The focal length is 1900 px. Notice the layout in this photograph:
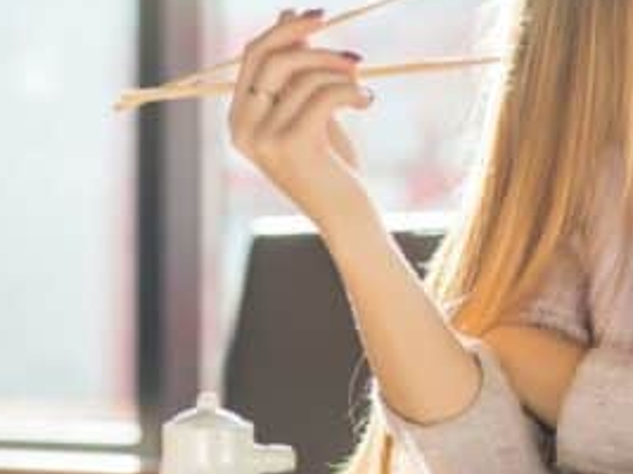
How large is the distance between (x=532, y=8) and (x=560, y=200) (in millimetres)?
196

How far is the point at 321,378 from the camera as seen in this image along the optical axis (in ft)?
7.61

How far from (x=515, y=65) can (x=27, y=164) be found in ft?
5.44

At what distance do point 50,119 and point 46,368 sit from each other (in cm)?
44

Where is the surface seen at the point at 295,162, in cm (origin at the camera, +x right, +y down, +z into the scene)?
(-2, -6, 149)

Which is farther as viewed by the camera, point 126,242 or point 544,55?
point 126,242

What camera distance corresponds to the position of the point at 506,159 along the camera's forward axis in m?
1.87

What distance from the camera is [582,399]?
1.58 meters

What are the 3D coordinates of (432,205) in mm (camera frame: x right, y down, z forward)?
(184, -51, 2992)

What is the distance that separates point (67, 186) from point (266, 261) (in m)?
1.02

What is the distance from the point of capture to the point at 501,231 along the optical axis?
6.08 feet

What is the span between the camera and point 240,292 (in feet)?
7.93

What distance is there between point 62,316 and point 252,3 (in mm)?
656

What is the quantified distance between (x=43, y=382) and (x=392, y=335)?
1852 millimetres

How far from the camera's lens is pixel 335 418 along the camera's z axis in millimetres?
2298

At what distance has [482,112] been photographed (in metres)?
2.02

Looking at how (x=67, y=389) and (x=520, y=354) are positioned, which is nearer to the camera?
(x=520, y=354)

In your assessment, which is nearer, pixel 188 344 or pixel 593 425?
pixel 593 425

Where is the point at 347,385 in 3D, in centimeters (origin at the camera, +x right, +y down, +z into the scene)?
(4, 18, 230)

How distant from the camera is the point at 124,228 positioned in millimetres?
3260

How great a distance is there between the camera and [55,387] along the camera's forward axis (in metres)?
3.36
